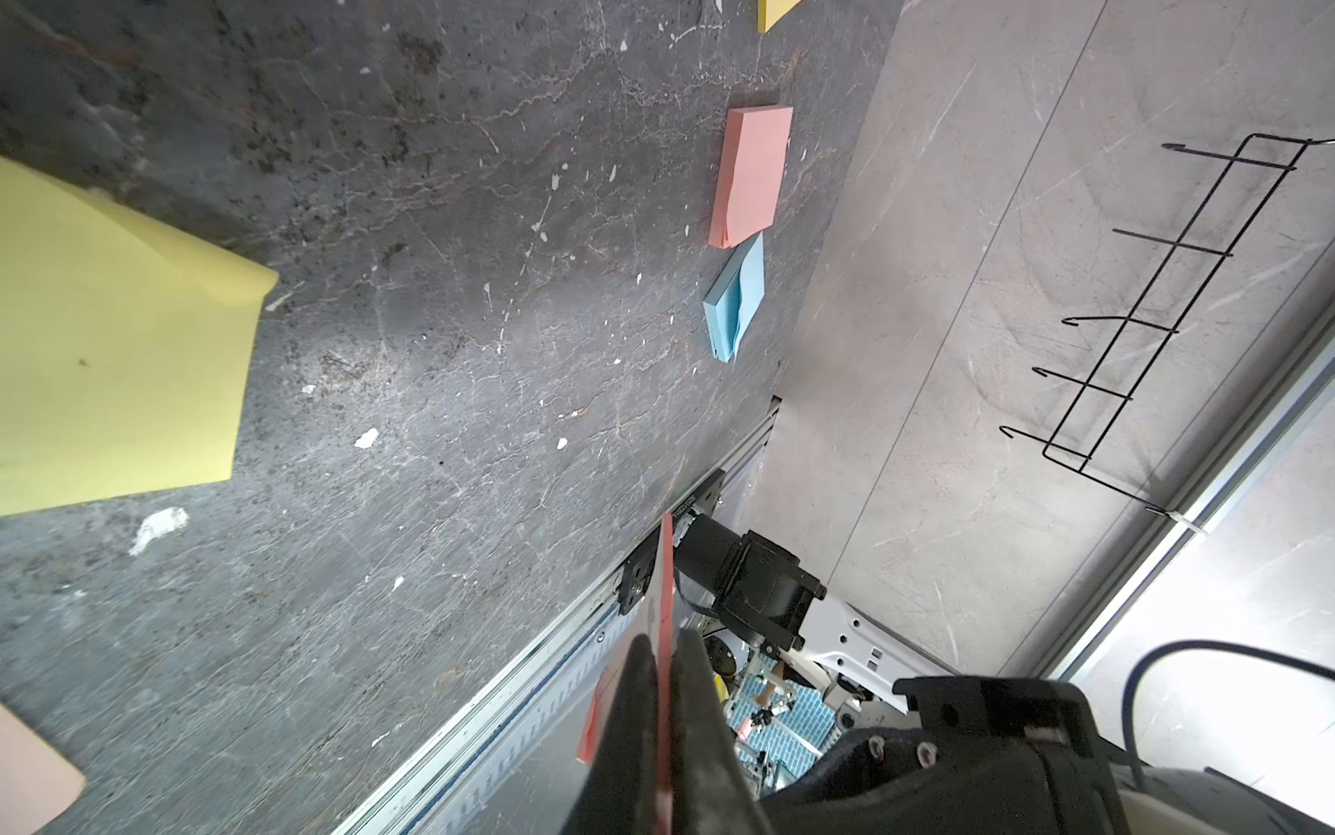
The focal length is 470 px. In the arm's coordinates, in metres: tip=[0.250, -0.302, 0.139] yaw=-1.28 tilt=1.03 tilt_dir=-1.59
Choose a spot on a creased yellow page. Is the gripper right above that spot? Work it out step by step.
Creased yellow page: at (127, 303)
Where the gripper would land: (330, 424)
Error right in the picture ≈ -0.020 m
Error up in the picture ≈ 0.051 m
Picture right, in the arm's axes = (cos(yaw), sin(yaw)) = (cos(-1.28), sin(-1.28)) = (0.287, -0.958)
Picture up, in the arm's axes = (-sin(yaw), cos(yaw)) = (0.958, 0.287)
Move = error right × picture right + error up × picture up = -0.020 × (0.287, -0.958) + 0.051 × (0.958, 0.287) = (0.043, 0.034) m
Target = tip + move = (0.250, -0.302) + (0.043, 0.034) = (0.293, -0.268) m
Length of the move = √(0.043² + 0.034²) = 0.055 m
Lined up (within 0.02 m)? 0.055 ≥ 0.02, so no
